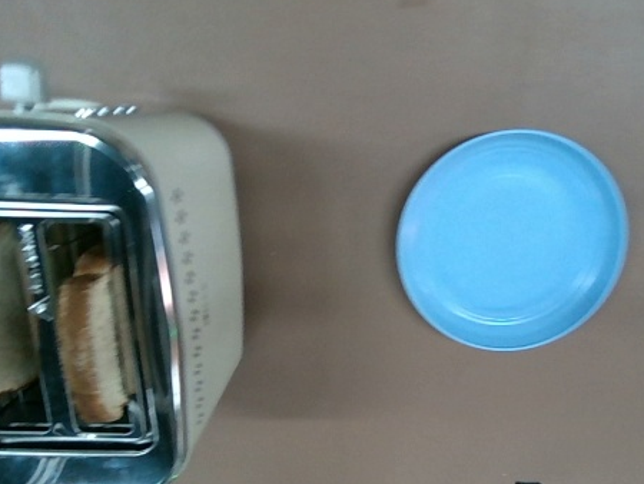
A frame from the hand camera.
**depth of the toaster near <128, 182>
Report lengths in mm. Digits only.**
303

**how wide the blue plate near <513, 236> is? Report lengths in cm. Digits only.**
20

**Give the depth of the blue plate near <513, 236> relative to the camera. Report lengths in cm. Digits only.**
50

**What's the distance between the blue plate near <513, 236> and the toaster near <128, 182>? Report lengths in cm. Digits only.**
32

